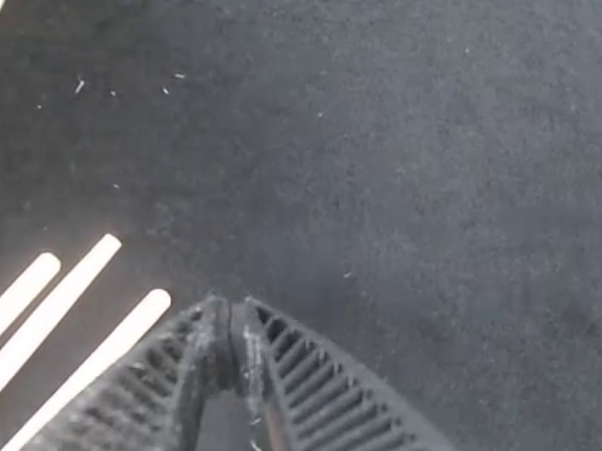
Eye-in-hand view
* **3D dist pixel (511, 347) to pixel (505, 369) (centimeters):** 0.6
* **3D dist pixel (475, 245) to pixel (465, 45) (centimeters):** 6.1
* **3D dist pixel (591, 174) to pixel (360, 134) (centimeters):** 6.9
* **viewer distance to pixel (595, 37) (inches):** 7.9
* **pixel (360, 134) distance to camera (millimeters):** 177
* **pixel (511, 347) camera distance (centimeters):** 16.9
